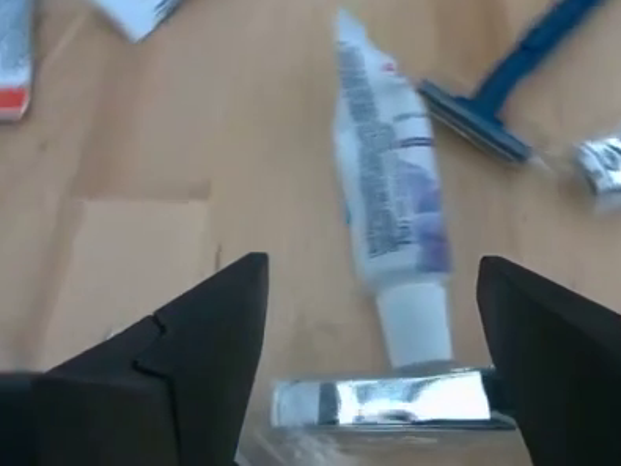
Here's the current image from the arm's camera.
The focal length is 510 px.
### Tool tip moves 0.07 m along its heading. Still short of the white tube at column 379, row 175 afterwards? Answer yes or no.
No

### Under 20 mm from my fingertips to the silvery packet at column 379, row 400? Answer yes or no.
No

